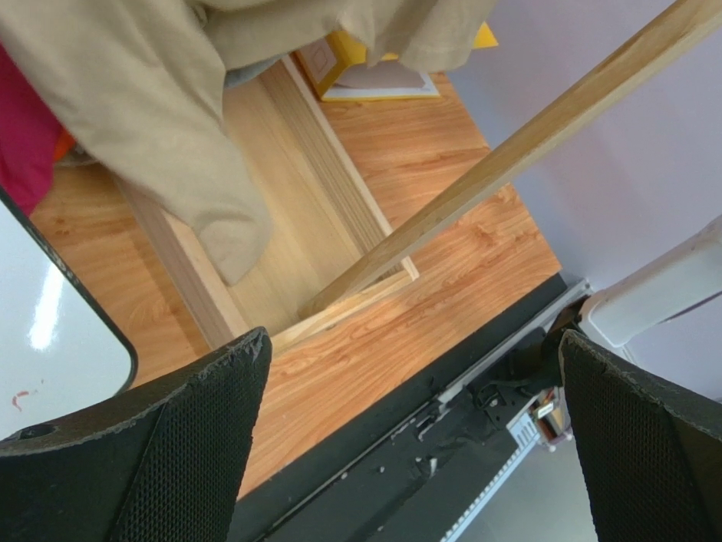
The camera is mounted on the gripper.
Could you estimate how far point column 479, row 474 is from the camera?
Approximately 56.9 cm.
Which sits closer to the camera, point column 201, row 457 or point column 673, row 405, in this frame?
It looks like point column 673, row 405 is nearer.
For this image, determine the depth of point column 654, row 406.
It's 8.4 cm away.
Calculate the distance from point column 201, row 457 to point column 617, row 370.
Around 9.0 cm, point to point.
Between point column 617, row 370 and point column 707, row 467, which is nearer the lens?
The closer one is point column 707, row 467.
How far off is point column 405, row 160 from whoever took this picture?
74.8 cm.
